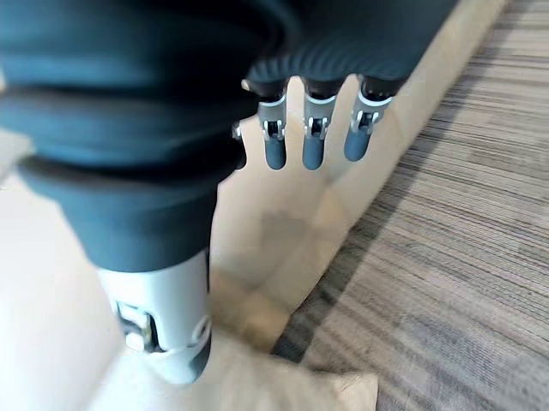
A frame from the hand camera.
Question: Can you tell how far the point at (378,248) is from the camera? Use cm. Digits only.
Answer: 51.8

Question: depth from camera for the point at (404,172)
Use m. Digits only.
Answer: 0.575

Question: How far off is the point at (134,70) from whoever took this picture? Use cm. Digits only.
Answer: 3.7

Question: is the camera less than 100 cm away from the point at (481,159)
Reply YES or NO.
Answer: YES

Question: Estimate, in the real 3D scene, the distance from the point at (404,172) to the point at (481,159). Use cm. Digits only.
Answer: 13.2

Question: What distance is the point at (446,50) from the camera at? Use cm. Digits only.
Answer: 51.7

